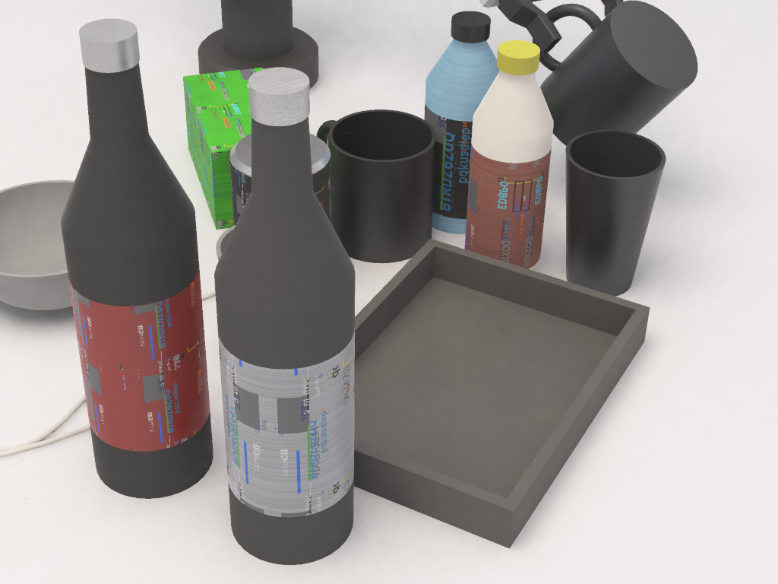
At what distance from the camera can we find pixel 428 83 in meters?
1.057

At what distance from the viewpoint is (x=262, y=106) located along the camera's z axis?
660 mm

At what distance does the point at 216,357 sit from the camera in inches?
38.23

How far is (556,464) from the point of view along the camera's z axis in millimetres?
867

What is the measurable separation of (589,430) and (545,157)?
0.208 m

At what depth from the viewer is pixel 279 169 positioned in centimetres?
67.8

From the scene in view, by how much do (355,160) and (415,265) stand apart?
0.303 feet

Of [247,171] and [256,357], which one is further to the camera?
[247,171]

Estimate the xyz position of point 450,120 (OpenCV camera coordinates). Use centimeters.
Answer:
(4.8, -13.3, 105.0)

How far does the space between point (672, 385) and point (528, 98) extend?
0.228 metres

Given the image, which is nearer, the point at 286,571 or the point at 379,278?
the point at 286,571

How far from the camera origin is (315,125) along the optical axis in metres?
1.252

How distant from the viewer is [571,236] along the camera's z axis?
1023mm

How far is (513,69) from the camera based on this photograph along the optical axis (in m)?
0.955

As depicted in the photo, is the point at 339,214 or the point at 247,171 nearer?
the point at 247,171

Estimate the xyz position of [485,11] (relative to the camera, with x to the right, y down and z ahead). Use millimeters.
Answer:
(104, -303, 1467)

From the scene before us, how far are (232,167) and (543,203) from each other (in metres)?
0.234
